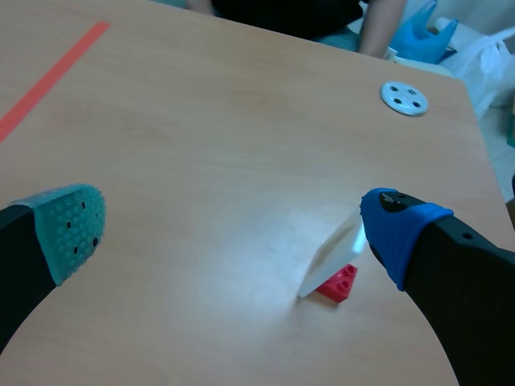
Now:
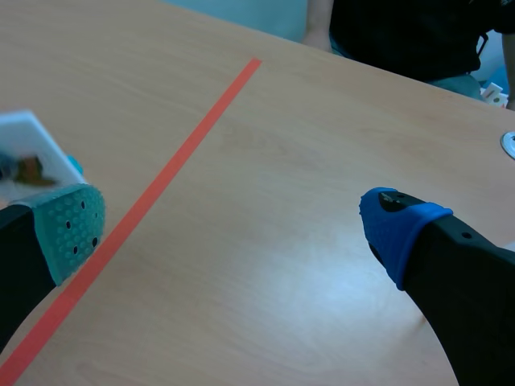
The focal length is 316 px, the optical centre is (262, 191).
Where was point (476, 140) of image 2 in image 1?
[355, 93]
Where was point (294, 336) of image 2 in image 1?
[132, 353]
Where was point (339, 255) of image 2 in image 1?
[196, 240]
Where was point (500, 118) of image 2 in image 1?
[379, 69]
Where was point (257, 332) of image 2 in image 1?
[81, 359]
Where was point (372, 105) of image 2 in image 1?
[242, 65]
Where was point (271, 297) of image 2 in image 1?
[103, 308]
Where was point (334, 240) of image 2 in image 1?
[189, 223]
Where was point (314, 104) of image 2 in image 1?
[172, 68]
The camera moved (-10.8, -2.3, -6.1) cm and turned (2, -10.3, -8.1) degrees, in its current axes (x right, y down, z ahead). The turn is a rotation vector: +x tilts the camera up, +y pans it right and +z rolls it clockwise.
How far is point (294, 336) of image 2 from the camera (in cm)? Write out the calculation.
Same point in image 1: (132, 353)
Lens distortion: small
Without the rotation = (132, 353) rotated by (-2, 10.3, 8.1) degrees = (172, 341)
Shift in x = 172 - 294 = -122 px
Pixels from centre = 172 - 262 = -90 px
Depth = (focal length * move right - pixels from centre * move ahead) / shift = (316 * (-10.8) - (-90) * (-6.1)) / (-122) = (-3412.8 - 549) / (-122) = -3961.8 / (-122) = 32.5 cm
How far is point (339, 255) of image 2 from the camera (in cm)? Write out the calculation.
Same point in image 1: (196, 240)
Lens distortion: small
Without the rotation = (196, 240) rotated by (-2, 10.3, 8.1) degrees = (246, 244)
Shift in x = 246 - 339 = -93 px
Pixels from centre = 246 - 262 = -16 px
Depth = (focal length * move right - pixels from centre * move ahead) / shift = (316 * (-10.8) - (-16) * (-6.1)) / (-93) = (-3412.8 - 97.6) / (-93) = -3510.4 / (-93) = 37.7 cm
